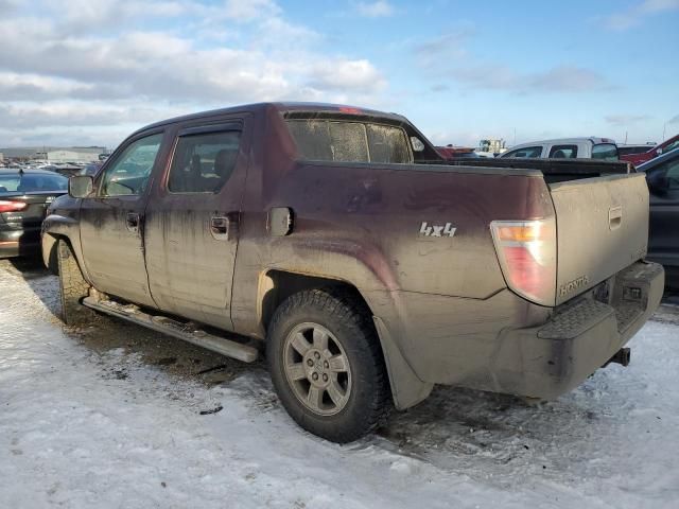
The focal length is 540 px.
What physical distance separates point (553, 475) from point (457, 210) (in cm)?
144

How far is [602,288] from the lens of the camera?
3.04m

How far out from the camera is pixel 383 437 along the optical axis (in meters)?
3.13

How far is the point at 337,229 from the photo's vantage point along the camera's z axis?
281cm

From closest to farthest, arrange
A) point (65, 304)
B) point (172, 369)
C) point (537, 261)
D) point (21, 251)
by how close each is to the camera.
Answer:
point (537, 261)
point (172, 369)
point (65, 304)
point (21, 251)

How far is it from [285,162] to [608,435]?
243 centimetres

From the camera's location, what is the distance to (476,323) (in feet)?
8.09

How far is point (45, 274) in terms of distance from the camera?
783 centimetres

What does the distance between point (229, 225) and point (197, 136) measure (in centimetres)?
87

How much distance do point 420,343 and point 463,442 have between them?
83 cm

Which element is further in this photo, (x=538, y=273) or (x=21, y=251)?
(x=21, y=251)

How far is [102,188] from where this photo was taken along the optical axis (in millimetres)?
4730

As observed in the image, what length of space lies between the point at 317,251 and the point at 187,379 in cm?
175

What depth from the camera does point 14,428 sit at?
319 cm

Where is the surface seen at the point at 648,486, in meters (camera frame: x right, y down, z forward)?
(1.49, 1.12, 2.61)

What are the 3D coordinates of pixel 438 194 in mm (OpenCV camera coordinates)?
(456, -276, 2484)

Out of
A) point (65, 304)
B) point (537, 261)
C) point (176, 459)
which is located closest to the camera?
point (537, 261)

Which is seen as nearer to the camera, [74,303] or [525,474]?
[525,474]

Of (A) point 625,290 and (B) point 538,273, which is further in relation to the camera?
(A) point 625,290

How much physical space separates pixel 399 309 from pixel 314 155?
1.29m

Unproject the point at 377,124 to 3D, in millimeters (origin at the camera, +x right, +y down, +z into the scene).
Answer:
(284, -980, 4074)

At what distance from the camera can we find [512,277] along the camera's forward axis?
7.70ft

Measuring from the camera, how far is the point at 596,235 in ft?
9.02
